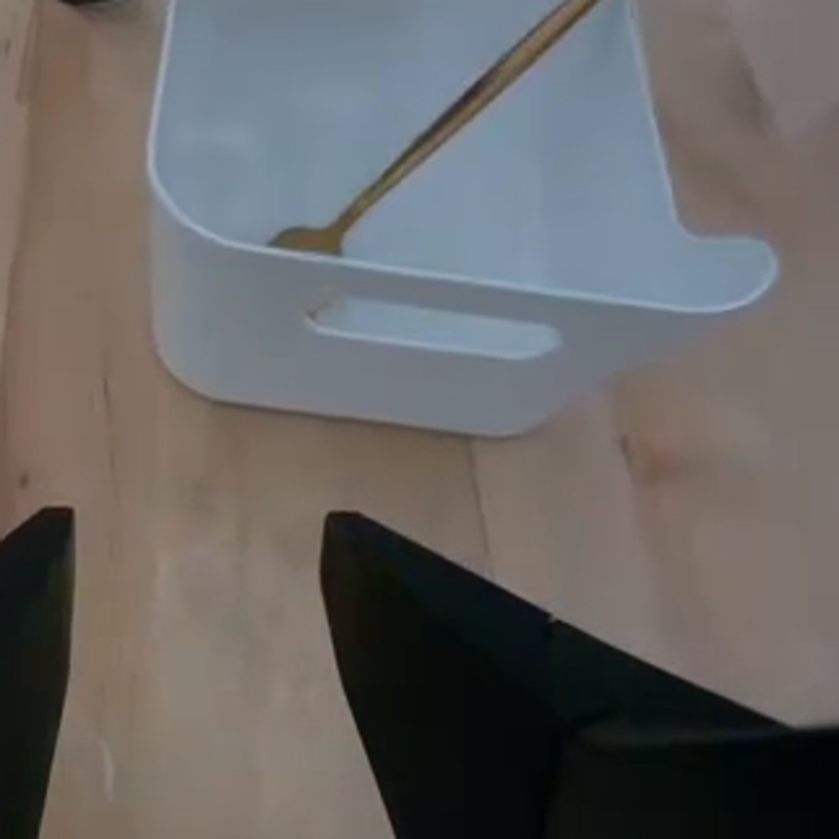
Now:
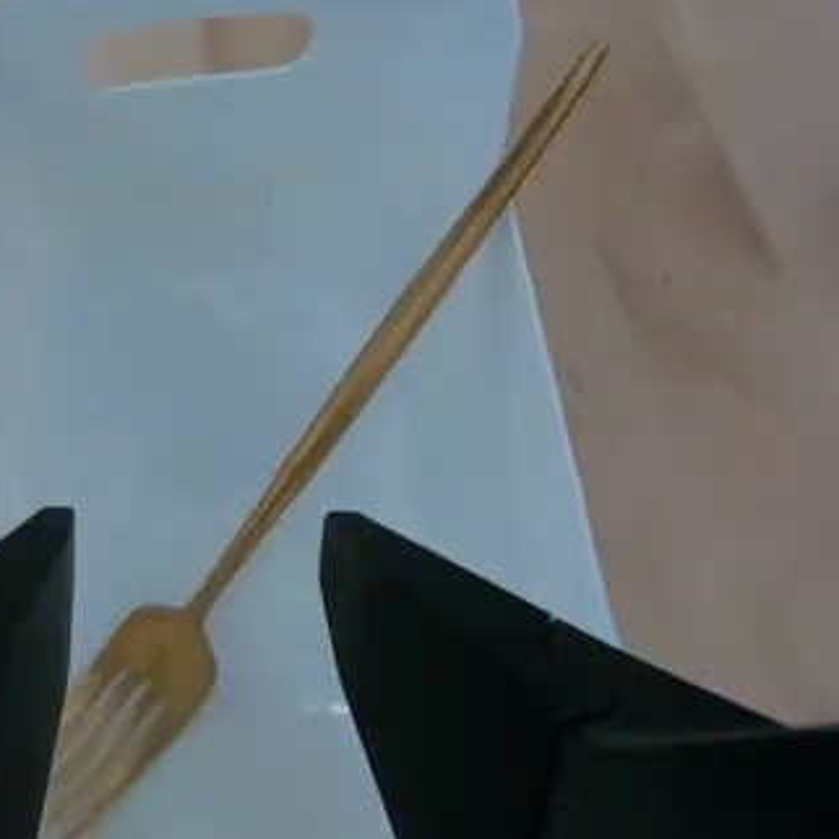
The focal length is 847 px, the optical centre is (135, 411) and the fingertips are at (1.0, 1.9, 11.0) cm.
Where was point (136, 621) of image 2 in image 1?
[288, 235]
